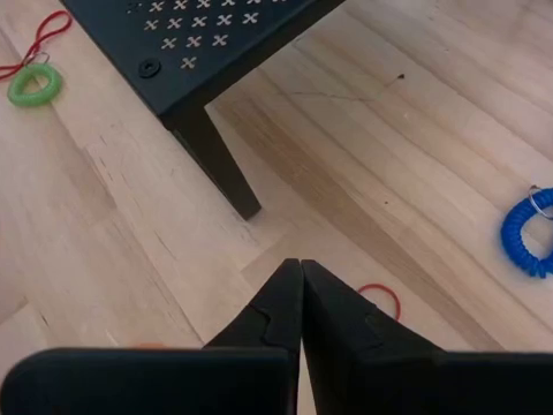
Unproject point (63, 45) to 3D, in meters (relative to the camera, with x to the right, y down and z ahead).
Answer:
(-0.216, -0.165, 0.373)

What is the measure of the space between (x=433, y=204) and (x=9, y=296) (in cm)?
31.5

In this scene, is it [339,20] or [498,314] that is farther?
[339,20]

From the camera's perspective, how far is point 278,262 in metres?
0.252

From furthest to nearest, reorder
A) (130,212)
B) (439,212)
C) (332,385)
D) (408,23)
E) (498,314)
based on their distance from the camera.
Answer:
1. (408,23)
2. (130,212)
3. (439,212)
4. (498,314)
5. (332,385)

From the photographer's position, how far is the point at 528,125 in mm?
261

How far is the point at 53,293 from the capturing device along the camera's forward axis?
0.886 feet

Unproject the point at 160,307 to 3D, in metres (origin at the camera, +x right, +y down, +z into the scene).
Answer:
(-0.079, 0.068, 0.253)

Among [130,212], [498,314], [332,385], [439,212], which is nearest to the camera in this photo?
[332,385]

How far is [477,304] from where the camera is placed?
0.223m

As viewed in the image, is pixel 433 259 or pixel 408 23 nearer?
pixel 433 259

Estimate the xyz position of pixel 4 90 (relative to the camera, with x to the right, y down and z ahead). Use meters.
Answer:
(-0.271, -0.116, 0.362)

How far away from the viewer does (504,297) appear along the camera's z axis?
22.2 centimetres

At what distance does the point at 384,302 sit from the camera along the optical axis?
0.760 ft

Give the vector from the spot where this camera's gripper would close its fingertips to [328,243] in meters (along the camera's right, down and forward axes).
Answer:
(0.027, 0.005, 0.142)

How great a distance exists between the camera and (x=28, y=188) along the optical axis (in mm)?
311

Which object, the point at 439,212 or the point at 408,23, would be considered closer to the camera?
the point at 439,212

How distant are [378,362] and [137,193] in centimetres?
27.1

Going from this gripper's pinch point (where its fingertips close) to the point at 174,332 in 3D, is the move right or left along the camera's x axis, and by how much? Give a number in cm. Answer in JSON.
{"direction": "left", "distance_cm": 7.6}

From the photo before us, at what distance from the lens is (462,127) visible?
268 mm

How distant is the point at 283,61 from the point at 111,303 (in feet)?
0.773

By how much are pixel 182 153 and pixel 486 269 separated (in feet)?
0.758

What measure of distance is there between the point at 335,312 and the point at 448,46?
0.298 m

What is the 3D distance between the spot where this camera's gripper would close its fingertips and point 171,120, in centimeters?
8.3

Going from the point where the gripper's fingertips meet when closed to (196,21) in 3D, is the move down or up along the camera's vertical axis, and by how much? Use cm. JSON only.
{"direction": "up", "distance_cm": 9.8}

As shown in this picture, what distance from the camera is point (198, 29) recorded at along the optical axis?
0.155 m

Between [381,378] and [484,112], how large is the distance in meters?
0.276
